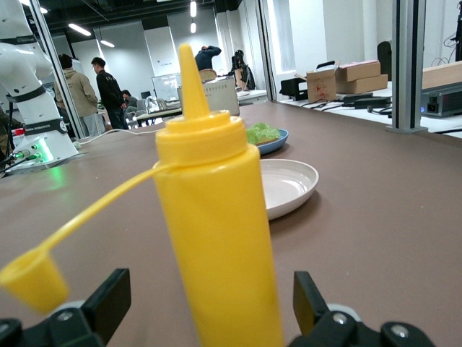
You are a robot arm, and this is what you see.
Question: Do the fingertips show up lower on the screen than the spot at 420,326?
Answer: no

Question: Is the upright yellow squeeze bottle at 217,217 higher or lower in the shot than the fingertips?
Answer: higher

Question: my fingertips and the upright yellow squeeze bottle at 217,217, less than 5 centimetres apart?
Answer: no

